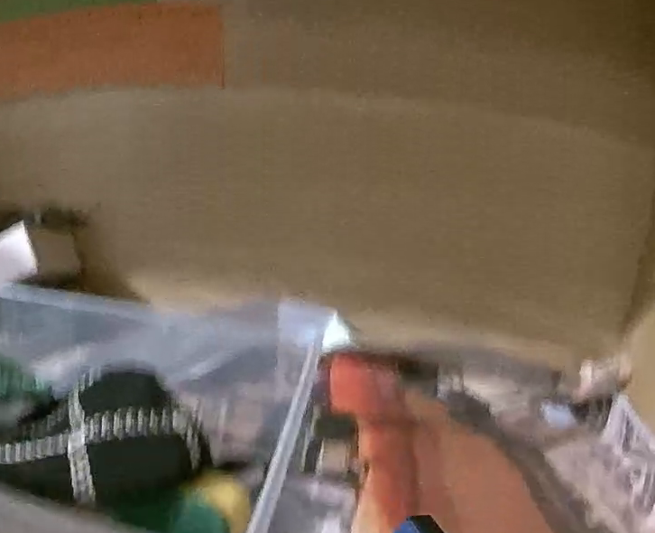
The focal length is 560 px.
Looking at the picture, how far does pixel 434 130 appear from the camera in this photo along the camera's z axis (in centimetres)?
36.8

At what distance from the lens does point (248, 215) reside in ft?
1.295

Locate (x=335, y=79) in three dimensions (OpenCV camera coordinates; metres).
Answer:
(0.010, -0.124, 0.360)

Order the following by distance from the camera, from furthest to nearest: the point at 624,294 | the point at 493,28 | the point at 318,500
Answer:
the point at 624,294 → the point at 493,28 → the point at 318,500

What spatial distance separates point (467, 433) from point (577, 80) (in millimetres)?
251

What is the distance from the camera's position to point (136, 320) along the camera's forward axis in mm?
297

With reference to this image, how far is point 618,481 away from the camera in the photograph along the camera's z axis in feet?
1.055

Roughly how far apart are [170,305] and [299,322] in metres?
0.102

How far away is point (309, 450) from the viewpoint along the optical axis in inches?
12.43

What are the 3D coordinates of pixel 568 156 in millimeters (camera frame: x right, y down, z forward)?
(172, -82, 363)

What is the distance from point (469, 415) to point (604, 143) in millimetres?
218

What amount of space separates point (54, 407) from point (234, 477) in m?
0.111

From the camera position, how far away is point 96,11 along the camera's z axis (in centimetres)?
34.7

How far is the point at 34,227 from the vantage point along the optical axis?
0.350 metres

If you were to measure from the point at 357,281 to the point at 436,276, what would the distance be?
5.7cm

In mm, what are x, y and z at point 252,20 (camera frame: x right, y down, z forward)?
(-41, -167, 349)

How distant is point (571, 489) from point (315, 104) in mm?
291

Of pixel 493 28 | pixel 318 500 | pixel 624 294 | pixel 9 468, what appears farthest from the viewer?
pixel 624 294

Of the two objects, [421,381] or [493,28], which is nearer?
[493,28]

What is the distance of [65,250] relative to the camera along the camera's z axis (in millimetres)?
386

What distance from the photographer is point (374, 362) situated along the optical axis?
421 millimetres

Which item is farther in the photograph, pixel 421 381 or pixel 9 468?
pixel 421 381

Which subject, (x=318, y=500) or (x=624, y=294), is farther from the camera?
(x=624, y=294)
